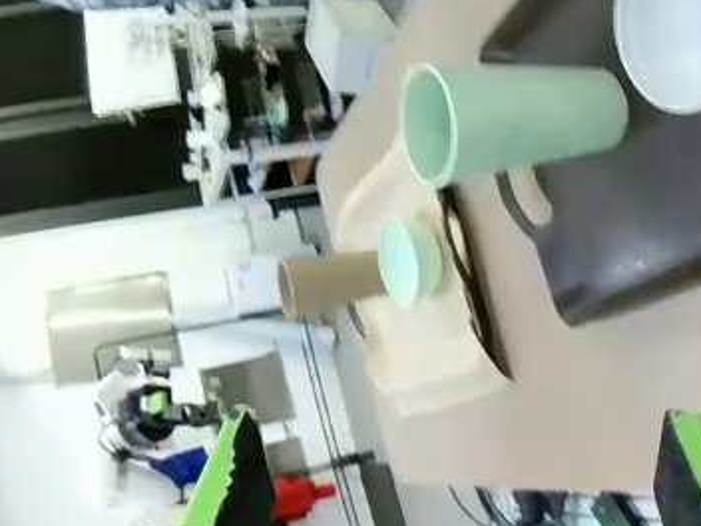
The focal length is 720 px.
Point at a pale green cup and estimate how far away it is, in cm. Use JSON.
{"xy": [474, 118], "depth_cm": 47.0}
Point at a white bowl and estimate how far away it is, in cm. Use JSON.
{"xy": [692, 12], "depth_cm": 45.6}
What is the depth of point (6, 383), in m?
3.987
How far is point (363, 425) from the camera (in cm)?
453.5
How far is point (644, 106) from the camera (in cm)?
53.3
